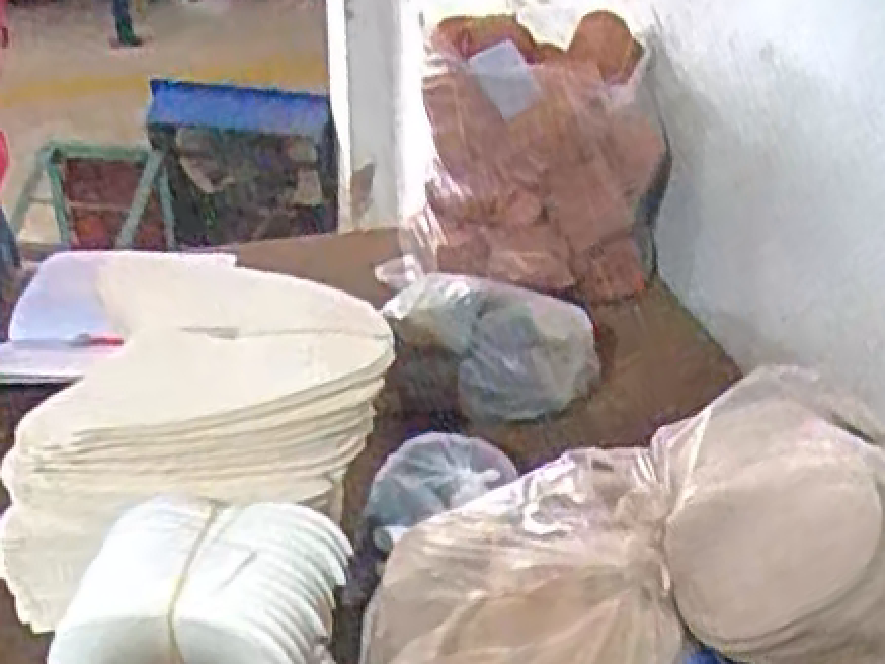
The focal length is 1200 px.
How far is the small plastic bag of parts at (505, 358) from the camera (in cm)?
106.7
